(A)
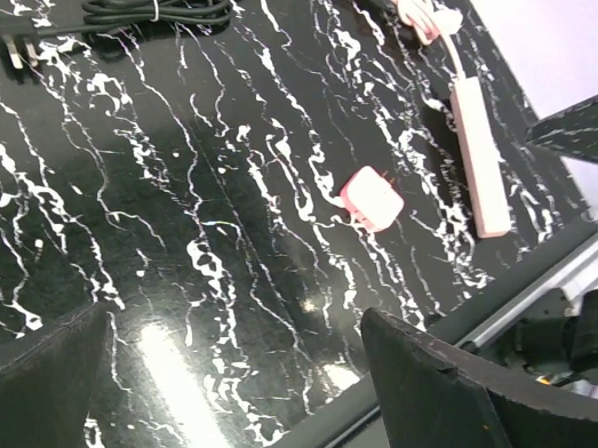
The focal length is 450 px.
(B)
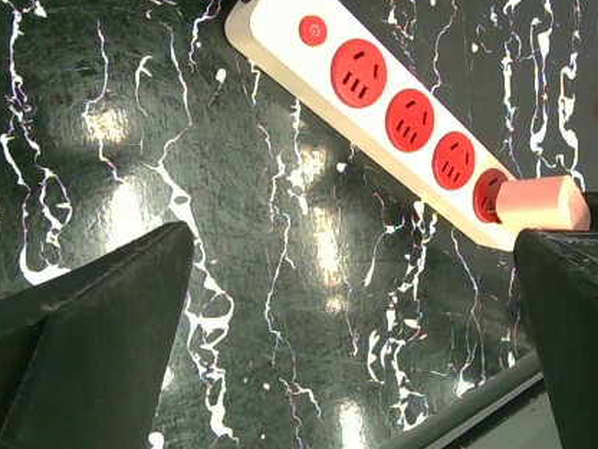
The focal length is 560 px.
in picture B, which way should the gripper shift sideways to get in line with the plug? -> Right.
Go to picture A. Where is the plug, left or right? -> Left.
